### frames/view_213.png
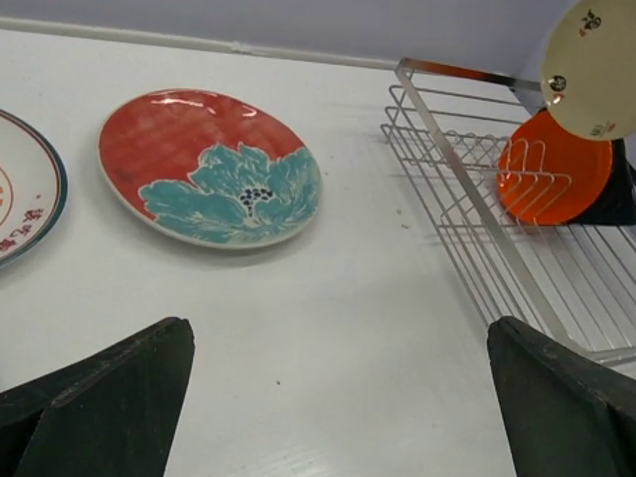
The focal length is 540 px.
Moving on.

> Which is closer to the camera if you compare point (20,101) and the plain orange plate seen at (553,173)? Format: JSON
{"result": "point (20,101)"}
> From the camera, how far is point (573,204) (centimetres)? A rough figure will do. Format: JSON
{"result_cm": 63}
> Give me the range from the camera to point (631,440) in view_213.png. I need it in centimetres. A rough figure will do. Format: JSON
{"result_cm": 7}
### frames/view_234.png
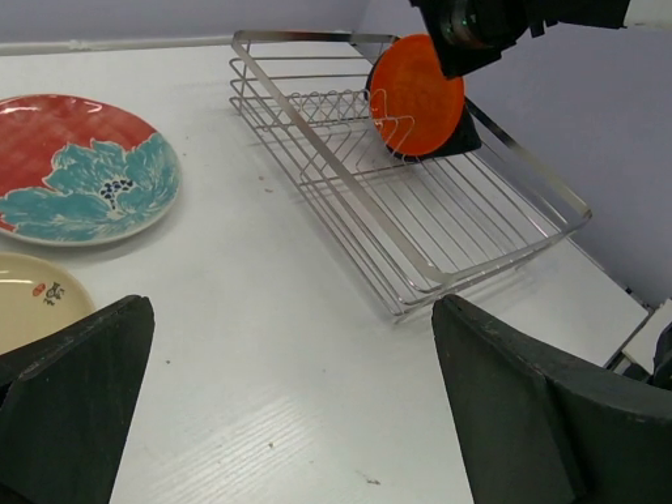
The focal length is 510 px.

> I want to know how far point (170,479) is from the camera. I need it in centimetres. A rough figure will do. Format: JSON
{"result_cm": 36}
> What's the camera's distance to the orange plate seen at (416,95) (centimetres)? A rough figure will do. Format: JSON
{"result_cm": 67}
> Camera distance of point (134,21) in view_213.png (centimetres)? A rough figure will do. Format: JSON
{"result_cm": 69}
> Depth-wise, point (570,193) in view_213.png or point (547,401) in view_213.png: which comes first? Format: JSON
{"result": "point (547,401) in view_213.png"}
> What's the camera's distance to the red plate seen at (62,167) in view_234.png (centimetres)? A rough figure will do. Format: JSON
{"result_cm": 50}
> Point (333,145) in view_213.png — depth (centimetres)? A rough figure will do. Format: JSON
{"result_cm": 66}
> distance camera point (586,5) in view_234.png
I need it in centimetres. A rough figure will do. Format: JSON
{"result_cm": 39}
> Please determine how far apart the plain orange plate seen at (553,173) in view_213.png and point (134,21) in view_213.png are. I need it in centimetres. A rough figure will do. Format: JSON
{"result_cm": 55}
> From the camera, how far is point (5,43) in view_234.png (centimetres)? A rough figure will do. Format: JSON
{"result_cm": 62}
